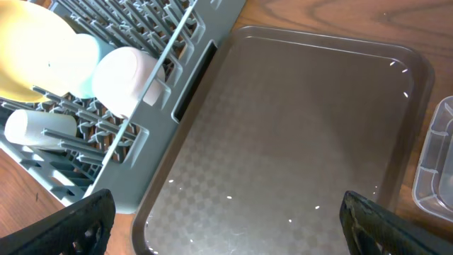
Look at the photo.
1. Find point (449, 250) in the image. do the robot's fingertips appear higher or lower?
higher
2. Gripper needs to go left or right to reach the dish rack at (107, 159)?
left
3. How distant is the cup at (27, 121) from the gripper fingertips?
17.0 inches
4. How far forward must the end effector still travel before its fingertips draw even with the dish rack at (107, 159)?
6.9 inches
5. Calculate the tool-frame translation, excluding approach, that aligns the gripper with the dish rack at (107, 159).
5.9 inches left, 3.5 inches down
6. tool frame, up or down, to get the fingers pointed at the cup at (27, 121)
down
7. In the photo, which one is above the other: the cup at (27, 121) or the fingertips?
the cup at (27, 121)
